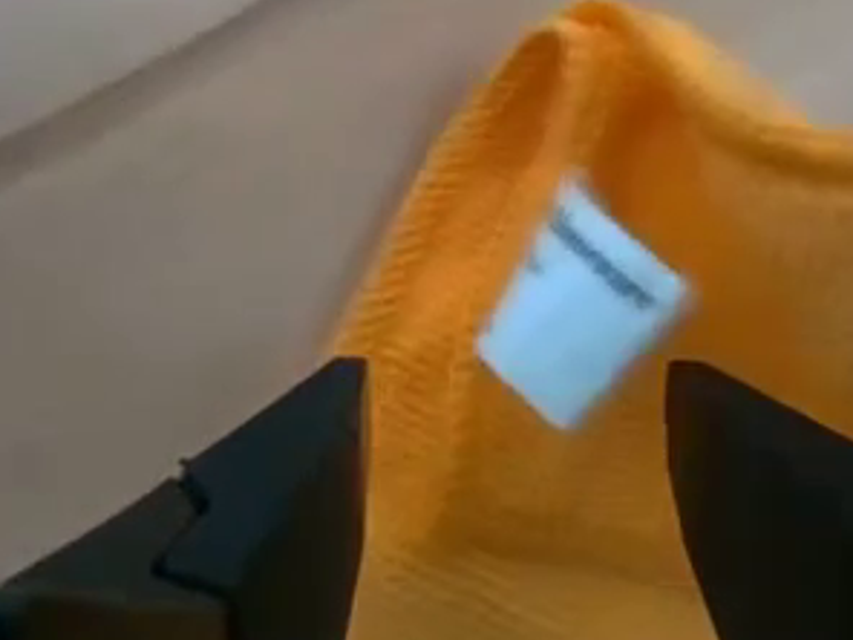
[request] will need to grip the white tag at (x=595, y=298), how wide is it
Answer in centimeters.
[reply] About 2.4 centimeters.
